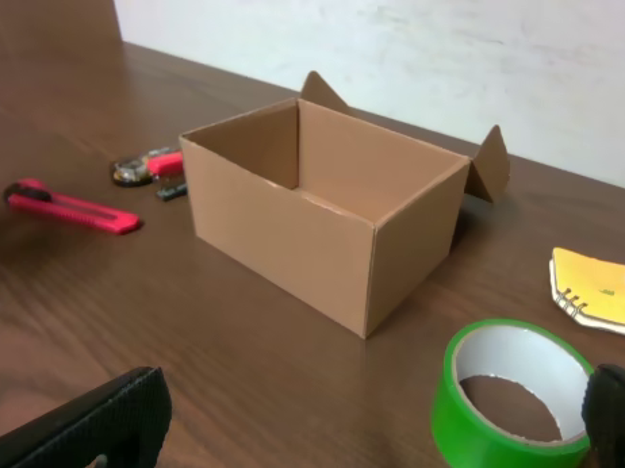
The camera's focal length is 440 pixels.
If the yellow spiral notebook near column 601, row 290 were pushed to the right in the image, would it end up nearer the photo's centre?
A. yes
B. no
B.
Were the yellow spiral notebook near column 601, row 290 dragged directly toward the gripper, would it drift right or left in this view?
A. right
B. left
B.
